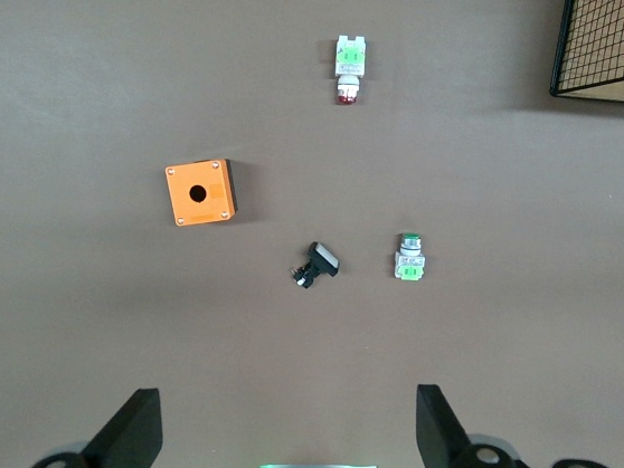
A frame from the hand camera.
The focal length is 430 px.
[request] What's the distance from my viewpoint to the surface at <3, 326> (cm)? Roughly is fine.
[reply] 65 centimetres
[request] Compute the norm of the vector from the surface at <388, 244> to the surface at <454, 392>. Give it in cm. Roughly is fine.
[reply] 27 centimetres
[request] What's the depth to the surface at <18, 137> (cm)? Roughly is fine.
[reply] 60 centimetres
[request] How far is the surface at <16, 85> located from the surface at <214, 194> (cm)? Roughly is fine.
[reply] 31 centimetres
